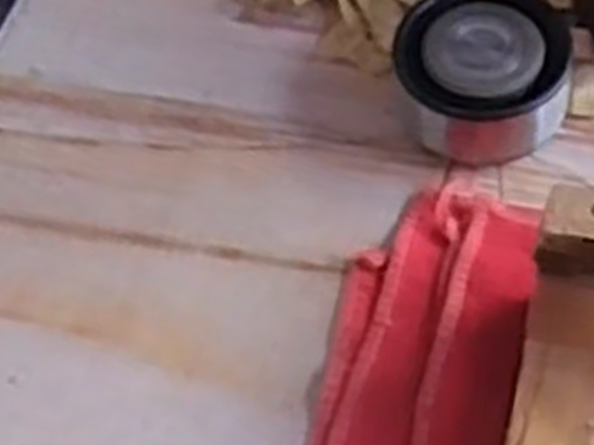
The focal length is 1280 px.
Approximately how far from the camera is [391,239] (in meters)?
0.458

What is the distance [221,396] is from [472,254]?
99mm

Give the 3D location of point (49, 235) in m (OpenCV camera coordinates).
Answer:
(-0.089, 0.005, 0.480)

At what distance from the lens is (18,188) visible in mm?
494

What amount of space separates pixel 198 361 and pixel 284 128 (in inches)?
4.05

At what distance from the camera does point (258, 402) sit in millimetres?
434

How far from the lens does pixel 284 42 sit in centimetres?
52.0

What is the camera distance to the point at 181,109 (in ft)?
1.669

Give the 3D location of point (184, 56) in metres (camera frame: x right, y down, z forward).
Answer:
(-0.045, -0.067, 0.524)

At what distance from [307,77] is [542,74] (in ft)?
0.333

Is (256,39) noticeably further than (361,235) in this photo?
Yes

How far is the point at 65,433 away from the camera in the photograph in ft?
1.427

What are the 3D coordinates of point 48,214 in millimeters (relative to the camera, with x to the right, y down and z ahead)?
(-90, -3, 485)

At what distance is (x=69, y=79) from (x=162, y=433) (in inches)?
6.36

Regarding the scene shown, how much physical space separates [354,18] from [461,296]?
0.139m

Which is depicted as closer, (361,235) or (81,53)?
(361,235)

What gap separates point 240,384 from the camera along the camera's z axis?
1.442ft

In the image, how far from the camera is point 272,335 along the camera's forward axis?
0.447 meters

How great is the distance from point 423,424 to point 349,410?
0.082 ft

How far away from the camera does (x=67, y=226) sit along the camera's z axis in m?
0.481
